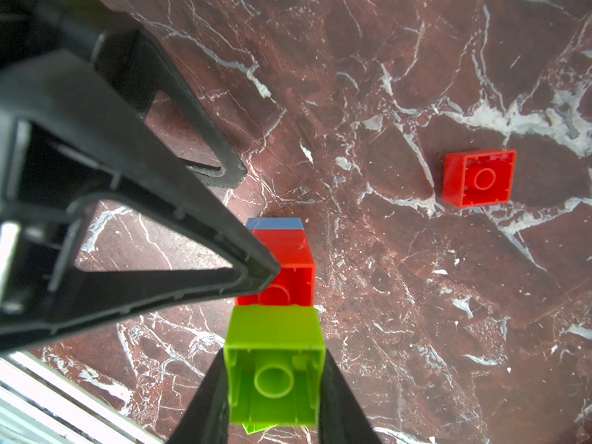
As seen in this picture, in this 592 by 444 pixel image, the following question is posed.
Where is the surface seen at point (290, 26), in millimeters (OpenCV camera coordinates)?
(-4, -117, 158)

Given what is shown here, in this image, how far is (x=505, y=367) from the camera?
253 millimetres

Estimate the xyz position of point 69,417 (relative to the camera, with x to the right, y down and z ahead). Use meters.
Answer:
(-0.229, 0.185, 0.233)

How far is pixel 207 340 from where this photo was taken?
0.724 ft

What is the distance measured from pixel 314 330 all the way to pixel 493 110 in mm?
195

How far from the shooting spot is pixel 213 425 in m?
0.067

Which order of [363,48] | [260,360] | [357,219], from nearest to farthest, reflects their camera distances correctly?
1. [260,360]
2. [363,48]
3. [357,219]

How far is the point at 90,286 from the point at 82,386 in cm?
25.4

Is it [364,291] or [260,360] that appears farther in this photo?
[364,291]

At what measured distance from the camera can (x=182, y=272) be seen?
8.1cm

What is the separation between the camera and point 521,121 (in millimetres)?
189

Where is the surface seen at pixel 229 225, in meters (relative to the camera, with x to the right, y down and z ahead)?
(-0.019, 0.001, 0.068)

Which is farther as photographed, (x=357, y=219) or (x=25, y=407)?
(x=25, y=407)

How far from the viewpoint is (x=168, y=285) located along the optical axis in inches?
2.99

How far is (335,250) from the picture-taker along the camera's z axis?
205mm

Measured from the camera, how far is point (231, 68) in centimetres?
16.1

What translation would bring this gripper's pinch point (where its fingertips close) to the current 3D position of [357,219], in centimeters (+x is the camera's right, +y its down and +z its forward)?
(5.5, -5.1, 10.4)

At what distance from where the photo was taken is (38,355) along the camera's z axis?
0.694 ft

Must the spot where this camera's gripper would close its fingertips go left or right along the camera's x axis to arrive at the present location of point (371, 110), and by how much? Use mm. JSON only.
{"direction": "right", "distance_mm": 60}

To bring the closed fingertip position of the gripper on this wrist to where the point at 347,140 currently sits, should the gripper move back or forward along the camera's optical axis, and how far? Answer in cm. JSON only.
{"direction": "forward", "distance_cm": 8.6}

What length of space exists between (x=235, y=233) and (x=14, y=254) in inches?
1.78

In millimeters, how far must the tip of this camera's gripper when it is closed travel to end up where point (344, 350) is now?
160

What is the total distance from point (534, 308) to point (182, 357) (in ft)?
1.027

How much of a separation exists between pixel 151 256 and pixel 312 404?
16.8 centimetres

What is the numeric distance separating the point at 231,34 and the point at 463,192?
179 mm

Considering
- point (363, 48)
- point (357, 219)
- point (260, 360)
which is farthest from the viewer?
point (357, 219)

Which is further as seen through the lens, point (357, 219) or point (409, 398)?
point (409, 398)
